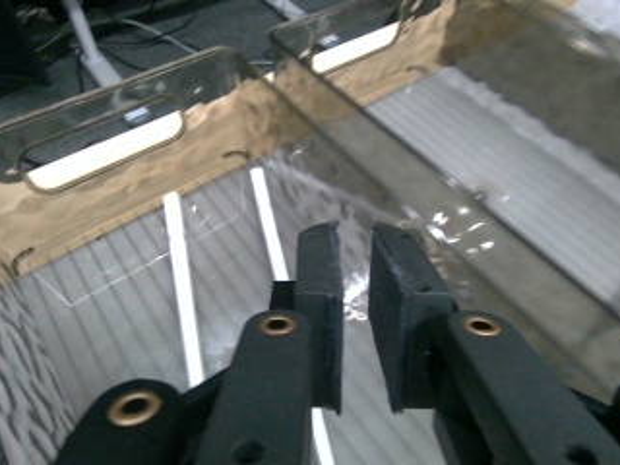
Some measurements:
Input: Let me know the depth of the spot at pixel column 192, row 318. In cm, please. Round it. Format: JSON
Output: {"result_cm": 22}
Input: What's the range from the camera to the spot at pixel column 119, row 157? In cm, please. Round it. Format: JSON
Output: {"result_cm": 23}
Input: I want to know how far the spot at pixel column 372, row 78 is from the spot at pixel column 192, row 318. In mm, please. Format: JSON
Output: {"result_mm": 219}
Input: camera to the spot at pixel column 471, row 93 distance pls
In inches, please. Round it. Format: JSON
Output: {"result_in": 13}
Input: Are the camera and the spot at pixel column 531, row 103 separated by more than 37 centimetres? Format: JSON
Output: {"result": false}
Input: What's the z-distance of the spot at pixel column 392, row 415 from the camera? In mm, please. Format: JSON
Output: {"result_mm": 193}
